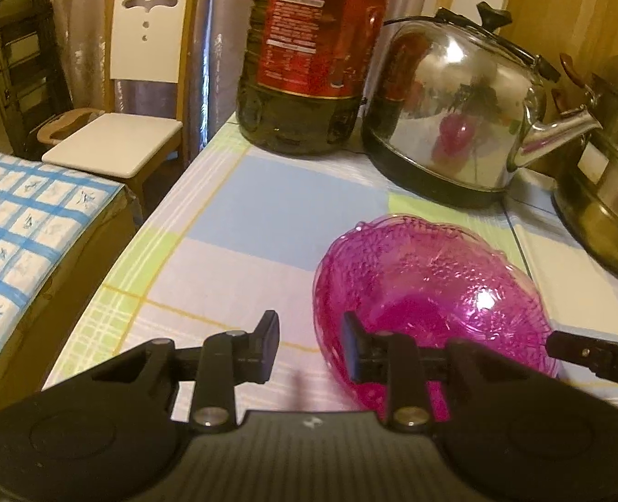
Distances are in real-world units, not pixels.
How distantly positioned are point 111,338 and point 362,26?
37.1 centimetres

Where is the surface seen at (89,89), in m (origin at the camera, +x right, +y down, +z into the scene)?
(-1.227, -0.881, 1.465)

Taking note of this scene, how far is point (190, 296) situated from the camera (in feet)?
0.806

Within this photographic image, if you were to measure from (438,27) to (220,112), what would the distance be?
50.65 inches

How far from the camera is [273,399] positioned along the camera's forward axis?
0.203 metres

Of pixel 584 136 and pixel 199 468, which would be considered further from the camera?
pixel 584 136

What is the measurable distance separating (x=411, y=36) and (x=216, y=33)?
1.199 meters

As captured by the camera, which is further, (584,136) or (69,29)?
(69,29)

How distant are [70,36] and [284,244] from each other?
76.52 inches

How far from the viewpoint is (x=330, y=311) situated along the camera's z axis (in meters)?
0.206

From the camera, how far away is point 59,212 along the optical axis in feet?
2.113

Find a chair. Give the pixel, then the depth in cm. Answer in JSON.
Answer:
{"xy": [119, 142], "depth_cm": 98.5}

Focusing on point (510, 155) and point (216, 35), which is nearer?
point (510, 155)

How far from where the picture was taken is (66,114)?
4.697ft

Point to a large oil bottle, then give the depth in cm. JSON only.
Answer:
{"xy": [317, 50], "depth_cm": 31.0}

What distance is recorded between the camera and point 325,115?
1.224ft

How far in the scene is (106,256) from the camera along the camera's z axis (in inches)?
29.47

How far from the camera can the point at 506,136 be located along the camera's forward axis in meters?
0.336

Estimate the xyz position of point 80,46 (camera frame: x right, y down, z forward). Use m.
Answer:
(-1.233, -1.072, 1.281)
